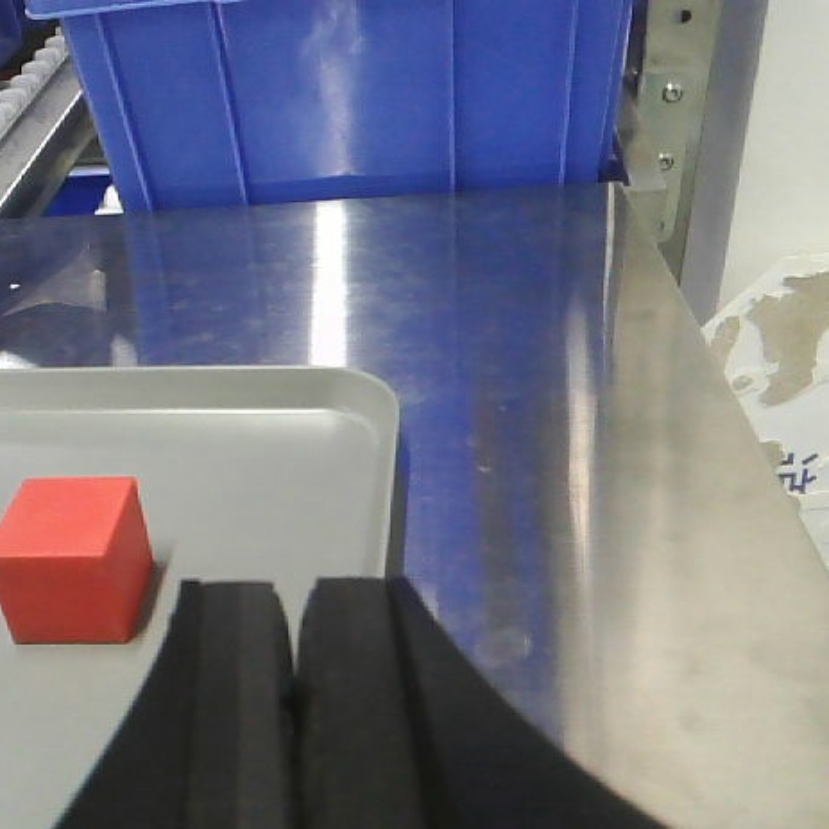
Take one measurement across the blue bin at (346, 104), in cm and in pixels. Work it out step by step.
True size: about 31.9 cm
Opposite edges: (92, 104), (615, 104)
Size in the image = 615 - 92 = 523 px
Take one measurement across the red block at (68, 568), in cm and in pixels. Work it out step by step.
True size: about 4.8 cm
Opposite edges: (68, 478), (68, 641)
Size in the image = 641 - 478 = 163 px
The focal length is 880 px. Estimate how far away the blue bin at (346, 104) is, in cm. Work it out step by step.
Distance from the camera = focal length * true size / size in the image = 880 * 31.9 / 523 = 53.7 cm
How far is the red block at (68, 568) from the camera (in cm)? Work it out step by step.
Distance from the camera = focal length * true size / size in the image = 880 * 4.8 / 163 = 25.9 cm
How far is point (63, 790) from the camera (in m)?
0.226
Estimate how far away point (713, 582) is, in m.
0.265
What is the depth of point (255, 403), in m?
0.361
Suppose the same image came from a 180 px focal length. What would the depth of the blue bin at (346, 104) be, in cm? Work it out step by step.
Distance from the camera = focal length * true size / size in the image = 180 * 31.9 / 523 = 11.0 cm
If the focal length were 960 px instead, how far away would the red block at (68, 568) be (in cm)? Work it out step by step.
Distance from the camera = focal length * true size / size in the image = 960 * 4.8 / 163 = 28.3 cm
